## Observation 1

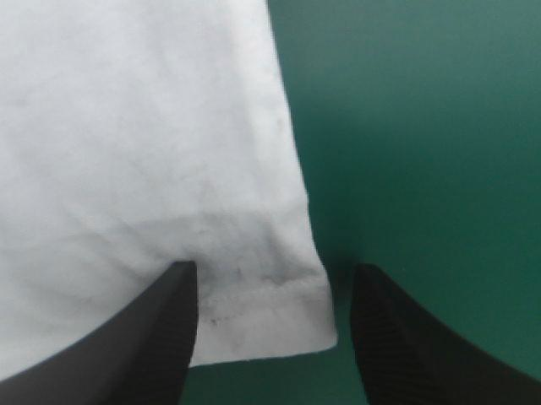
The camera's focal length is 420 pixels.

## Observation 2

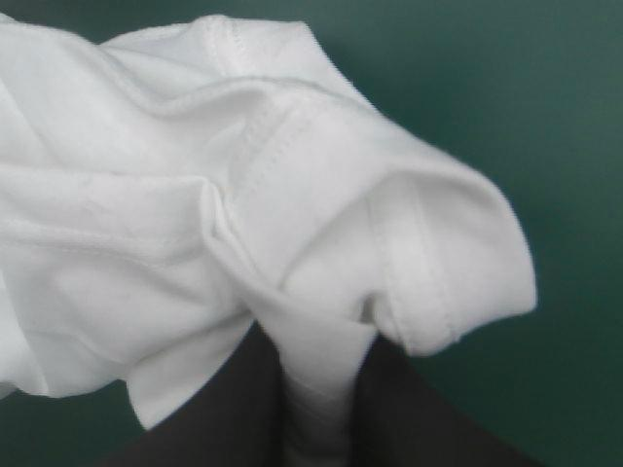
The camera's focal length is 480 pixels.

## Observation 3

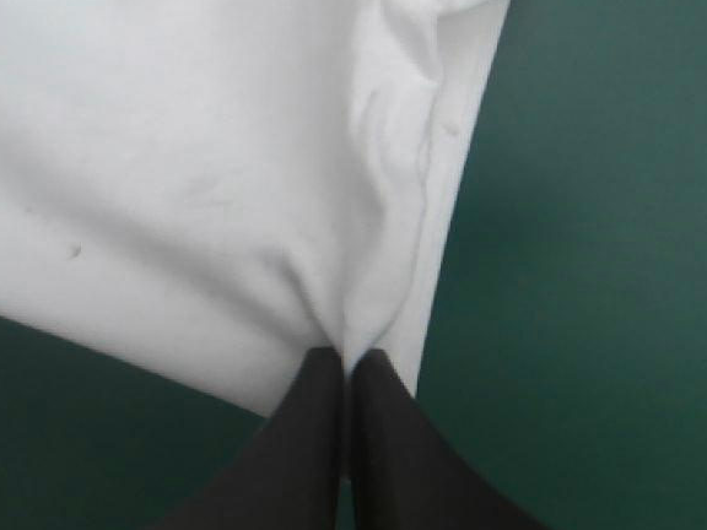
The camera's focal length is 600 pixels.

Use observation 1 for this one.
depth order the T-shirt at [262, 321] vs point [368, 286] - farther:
T-shirt at [262, 321]
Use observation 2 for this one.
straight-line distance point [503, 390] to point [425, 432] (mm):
122
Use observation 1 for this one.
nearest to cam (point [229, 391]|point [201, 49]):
point [201, 49]
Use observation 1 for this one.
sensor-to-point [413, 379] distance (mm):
75
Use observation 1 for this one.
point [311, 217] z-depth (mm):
112
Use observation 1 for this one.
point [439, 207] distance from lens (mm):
115
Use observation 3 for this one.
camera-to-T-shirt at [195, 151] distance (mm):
154
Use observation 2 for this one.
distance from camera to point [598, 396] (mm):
166
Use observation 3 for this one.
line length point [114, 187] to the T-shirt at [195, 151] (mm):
23
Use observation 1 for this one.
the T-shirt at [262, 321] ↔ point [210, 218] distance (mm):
40
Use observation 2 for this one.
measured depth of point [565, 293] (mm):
159
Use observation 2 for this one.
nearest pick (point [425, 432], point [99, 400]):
point [425, 432]
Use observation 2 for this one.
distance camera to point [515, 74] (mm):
145
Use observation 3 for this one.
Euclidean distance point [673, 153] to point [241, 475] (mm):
138
